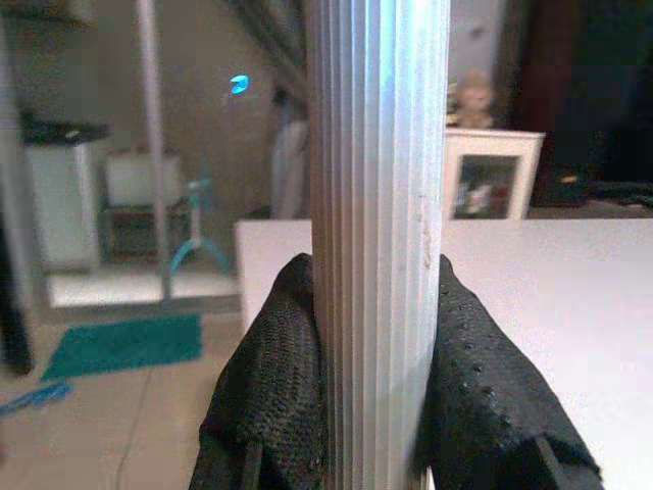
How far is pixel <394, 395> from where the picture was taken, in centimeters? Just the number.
6.5
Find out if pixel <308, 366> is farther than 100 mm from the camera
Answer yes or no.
No.
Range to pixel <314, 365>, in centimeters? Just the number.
6.0
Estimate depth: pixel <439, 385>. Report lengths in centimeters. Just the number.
6.2
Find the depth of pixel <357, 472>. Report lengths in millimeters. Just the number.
70
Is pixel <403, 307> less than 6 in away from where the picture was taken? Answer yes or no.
Yes.
